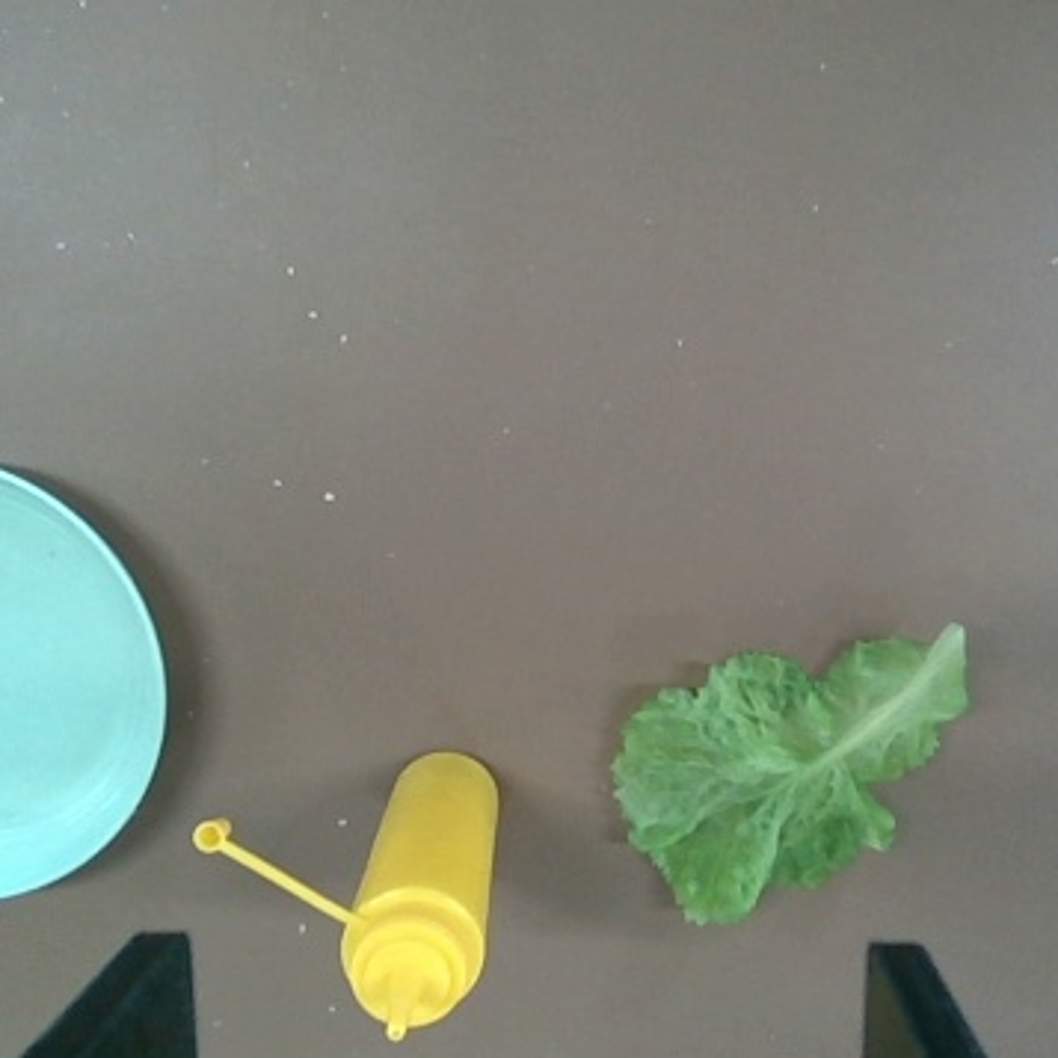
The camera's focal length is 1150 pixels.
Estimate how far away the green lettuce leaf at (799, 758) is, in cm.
50.0
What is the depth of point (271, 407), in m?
0.49
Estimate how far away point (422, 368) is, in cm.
48.6
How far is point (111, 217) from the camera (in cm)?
47.6
